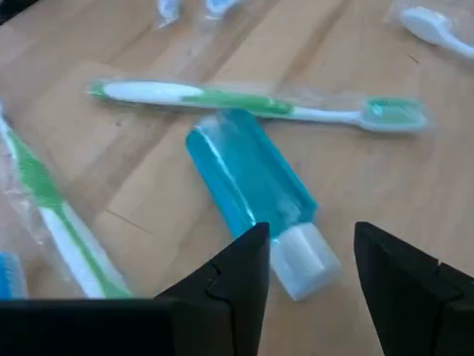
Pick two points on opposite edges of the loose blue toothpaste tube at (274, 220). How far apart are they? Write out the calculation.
Physical size: about 9.2 cm
Endpoints: (204, 117), (320, 286)
Size in the image = sqrt((320 - 204)^2 + (286 - 117)^2) = 205 px
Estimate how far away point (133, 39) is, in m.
0.22
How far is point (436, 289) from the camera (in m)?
0.06
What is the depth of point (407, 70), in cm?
18.5
